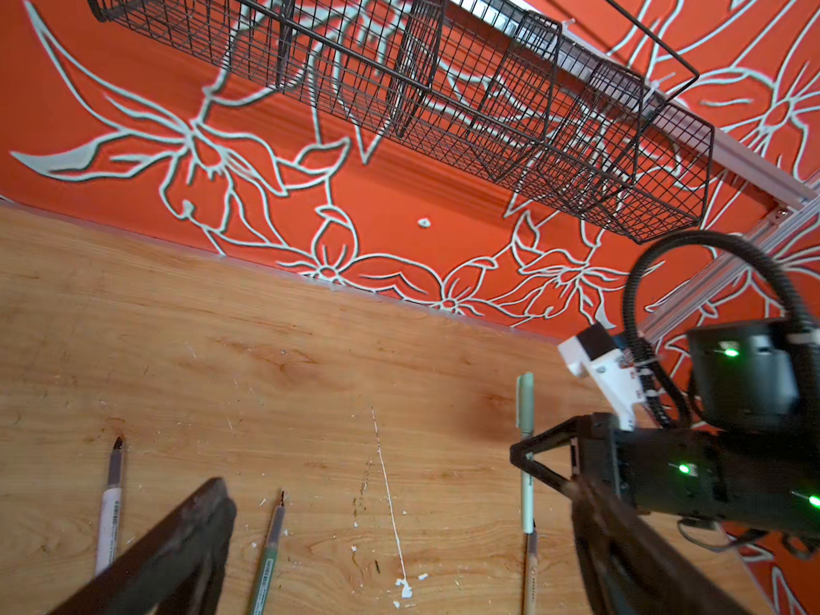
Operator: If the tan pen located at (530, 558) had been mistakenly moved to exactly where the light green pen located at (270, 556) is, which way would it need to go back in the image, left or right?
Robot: right
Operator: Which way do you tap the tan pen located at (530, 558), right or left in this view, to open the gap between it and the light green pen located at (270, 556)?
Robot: right
